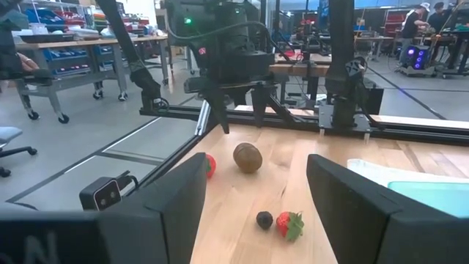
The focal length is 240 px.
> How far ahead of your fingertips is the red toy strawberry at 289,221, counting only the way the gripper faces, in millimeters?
Approximately 153 mm
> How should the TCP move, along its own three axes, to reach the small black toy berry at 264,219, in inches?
1.3 in right, then 7.0 in down, then 6.6 in forward
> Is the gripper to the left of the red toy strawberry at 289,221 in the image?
Yes
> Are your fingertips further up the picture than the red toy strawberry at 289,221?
Yes
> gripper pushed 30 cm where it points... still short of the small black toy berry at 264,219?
No
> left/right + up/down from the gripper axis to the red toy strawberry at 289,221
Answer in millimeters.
62 mm right, then 167 mm down
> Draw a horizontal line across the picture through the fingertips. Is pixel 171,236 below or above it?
Below
